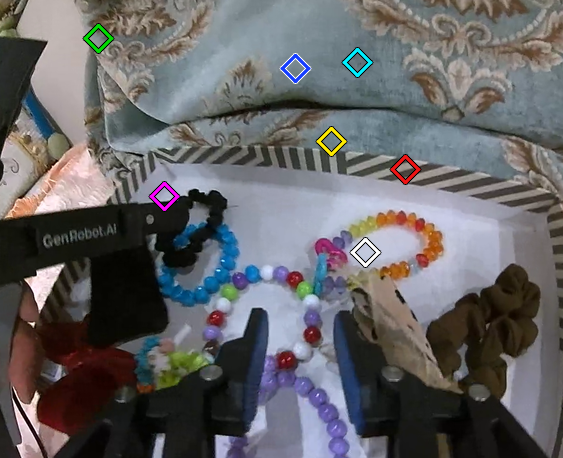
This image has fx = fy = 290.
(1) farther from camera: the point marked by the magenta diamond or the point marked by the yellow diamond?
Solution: point marked by the magenta diamond
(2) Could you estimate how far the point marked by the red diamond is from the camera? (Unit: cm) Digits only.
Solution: 16.3
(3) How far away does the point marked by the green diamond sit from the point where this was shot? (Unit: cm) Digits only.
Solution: 21.5
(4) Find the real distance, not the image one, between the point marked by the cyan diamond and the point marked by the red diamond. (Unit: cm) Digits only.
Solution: 8.9
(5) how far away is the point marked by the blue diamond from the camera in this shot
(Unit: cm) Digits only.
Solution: 19.7
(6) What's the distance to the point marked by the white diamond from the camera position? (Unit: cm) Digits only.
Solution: 16.4
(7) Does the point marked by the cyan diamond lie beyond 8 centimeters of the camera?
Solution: yep
